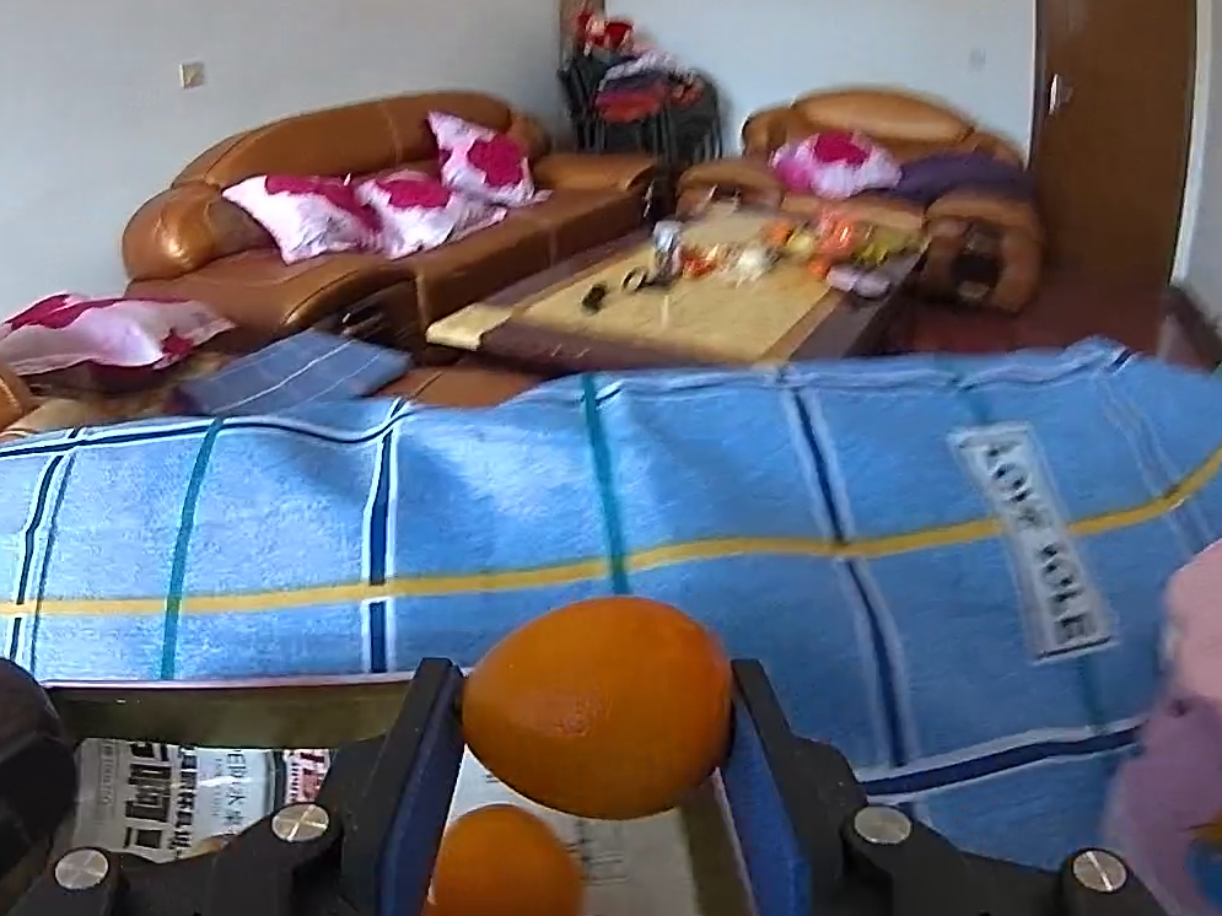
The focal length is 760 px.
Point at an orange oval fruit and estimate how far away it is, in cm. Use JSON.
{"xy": [598, 710], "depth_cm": 9.9}
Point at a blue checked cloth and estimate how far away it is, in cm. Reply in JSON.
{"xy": [305, 366], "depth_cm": 133.4}
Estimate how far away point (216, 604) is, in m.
0.24
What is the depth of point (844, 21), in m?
3.19
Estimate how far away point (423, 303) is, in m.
2.03
